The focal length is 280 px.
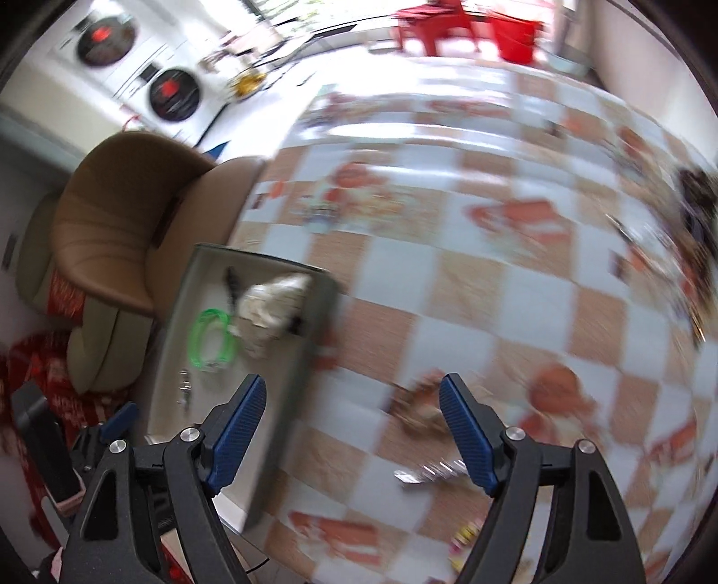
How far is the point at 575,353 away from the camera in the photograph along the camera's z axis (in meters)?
0.173

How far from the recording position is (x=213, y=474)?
0.063m

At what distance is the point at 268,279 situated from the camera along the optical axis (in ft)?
0.968

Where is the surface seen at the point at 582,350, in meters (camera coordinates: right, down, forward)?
(0.196, 0.037, 0.171)

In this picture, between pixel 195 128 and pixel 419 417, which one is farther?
pixel 195 128

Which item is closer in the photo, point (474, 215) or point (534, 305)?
point (534, 305)

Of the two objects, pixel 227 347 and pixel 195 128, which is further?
pixel 195 128

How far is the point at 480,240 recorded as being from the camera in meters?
0.227

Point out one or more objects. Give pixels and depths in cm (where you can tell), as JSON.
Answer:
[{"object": "checkered orange-and-white cloth", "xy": [493, 279], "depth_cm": 21.6}, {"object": "tray", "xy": [273, 431], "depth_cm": 21.9}, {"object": "silver chain", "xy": [426, 473]}]

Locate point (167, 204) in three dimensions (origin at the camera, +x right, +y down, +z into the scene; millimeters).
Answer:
(-618, -341, 726)

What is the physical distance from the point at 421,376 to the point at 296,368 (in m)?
0.106

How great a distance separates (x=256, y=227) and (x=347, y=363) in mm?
215

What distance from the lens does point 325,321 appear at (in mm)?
256

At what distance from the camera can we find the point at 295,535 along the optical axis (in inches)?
8.56

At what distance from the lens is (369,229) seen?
272 mm

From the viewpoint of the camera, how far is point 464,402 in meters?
0.091

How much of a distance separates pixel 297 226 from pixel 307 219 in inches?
0.54

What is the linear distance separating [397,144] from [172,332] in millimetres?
376
